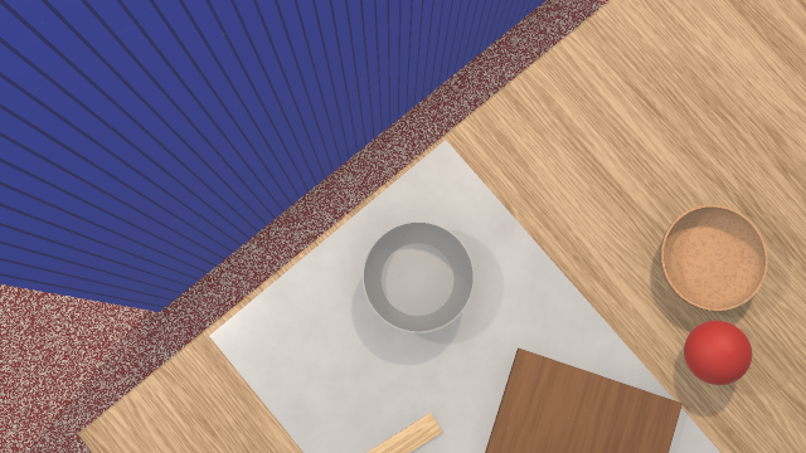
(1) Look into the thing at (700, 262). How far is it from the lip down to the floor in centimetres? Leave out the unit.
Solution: 2.3
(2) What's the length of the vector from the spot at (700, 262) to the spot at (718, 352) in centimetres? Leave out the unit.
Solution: 9.7
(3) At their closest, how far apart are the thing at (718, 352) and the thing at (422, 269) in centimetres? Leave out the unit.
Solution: 19.5
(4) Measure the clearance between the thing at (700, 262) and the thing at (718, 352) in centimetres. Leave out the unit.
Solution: 0.9
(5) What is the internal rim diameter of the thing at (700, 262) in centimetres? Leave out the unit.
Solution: 9.2
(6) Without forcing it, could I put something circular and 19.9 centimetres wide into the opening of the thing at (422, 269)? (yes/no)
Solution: No
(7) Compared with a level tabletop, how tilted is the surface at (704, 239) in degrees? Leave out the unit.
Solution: 0
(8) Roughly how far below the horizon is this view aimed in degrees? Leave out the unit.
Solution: 82
